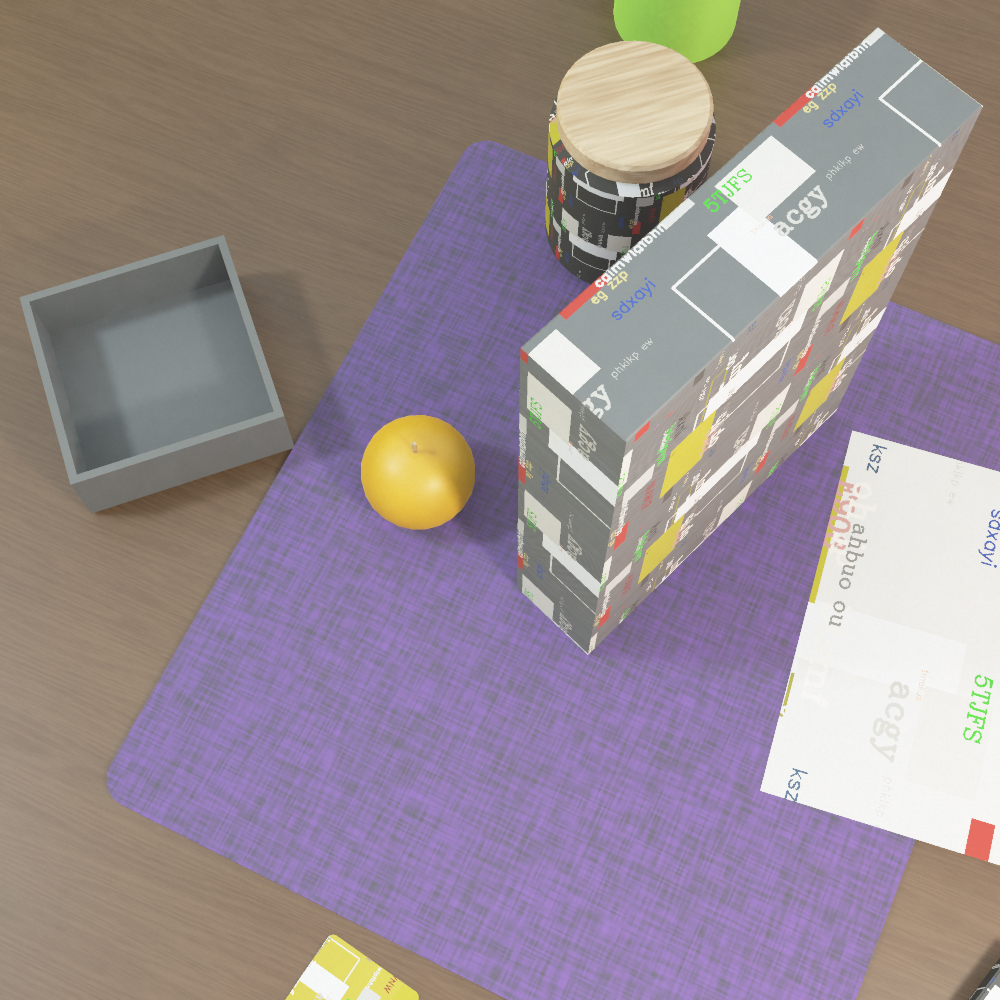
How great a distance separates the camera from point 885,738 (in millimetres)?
779

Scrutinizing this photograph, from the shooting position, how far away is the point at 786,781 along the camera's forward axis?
2.529 ft

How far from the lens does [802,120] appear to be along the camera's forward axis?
1.909 ft

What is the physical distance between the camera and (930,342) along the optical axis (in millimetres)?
861

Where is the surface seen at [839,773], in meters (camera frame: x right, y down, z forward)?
(0.173, 0.140, 0.772)

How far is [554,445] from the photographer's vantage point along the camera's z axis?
23.46 inches

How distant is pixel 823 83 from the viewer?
588 millimetres

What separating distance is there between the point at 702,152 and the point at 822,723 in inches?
11.89

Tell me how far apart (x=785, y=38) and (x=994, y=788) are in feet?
1.552

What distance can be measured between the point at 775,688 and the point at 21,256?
49.9 cm

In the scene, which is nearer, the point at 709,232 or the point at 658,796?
the point at 709,232

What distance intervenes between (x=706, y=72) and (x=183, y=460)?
0.403 meters

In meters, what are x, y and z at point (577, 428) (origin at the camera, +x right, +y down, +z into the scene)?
(0.029, -0.027, 0.562)

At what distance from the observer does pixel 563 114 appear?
30.42 inches

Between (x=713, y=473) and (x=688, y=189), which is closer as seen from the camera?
(x=713, y=473)

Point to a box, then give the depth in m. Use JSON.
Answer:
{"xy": [724, 335], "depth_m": 0.548}

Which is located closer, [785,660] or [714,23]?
[785,660]

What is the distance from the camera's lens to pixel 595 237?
0.822 meters
